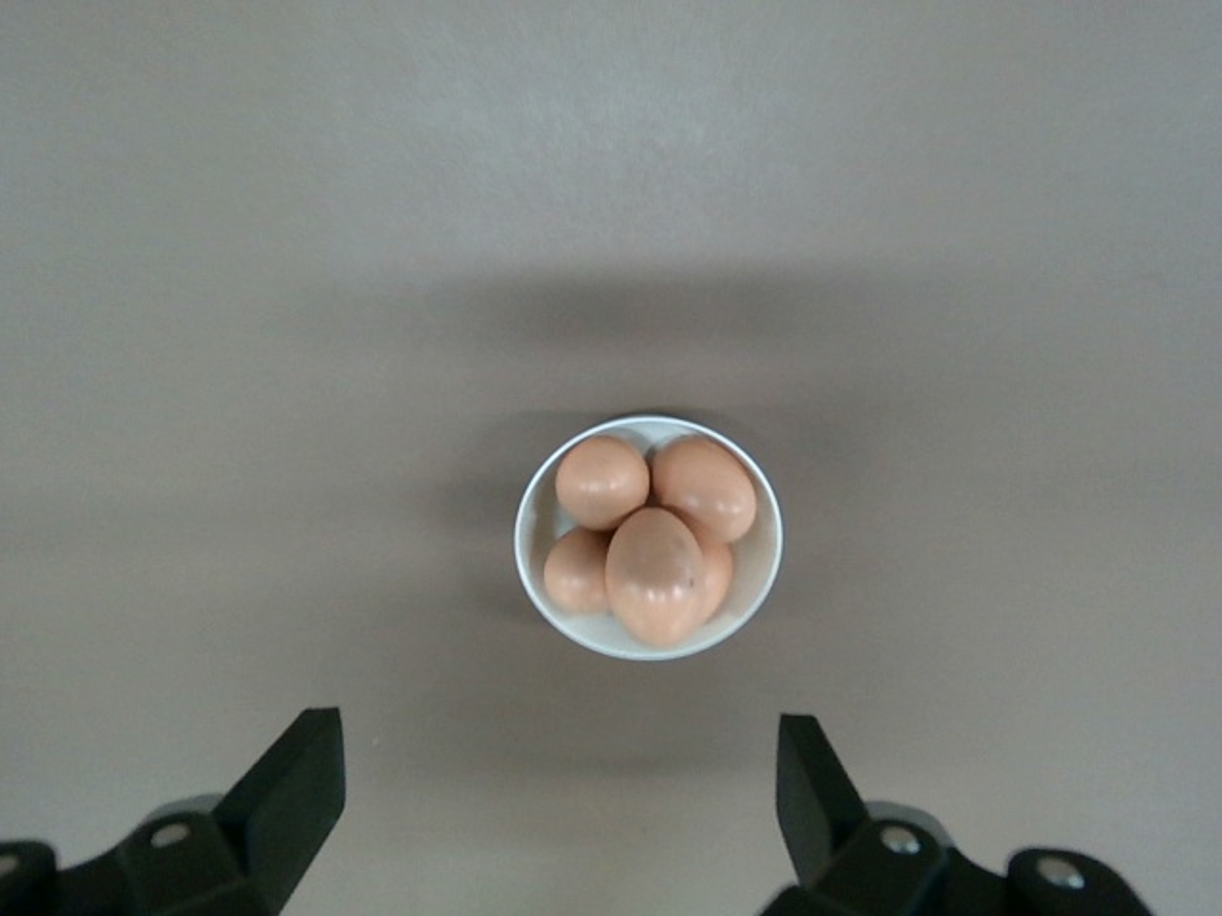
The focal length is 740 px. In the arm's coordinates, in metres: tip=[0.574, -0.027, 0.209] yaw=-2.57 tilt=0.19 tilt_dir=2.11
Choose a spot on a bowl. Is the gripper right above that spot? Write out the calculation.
Bowl: at (533, 558)
Going straight down, the gripper lands at: (588, 486)
Error right in the image: about -0.027 m
Error up in the image: about -0.041 m
Image right, in the arm's axes = (cos(yaw), sin(yaw)) = (cos(-2.57), sin(-2.57)) = (-0.841, -0.541)
Image up, in the arm's axes = (-sin(yaw), cos(yaw)) = (0.541, -0.841)
Move = error right * image right + error up * image up = -0.027 * (-0.841, -0.541) + (-0.041) * (0.541, -0.841) = (0.001, 0.049) m
Goal = tip + move = (0.574, -0.027) + (0.001, 0.049) = (0.575, 0.022) m
Distance to move = sqrt(0.001^2 + 0.049^2) = 0.049 m
Lined up (within 0.02 m)? 0.049 >= 0.02, so no
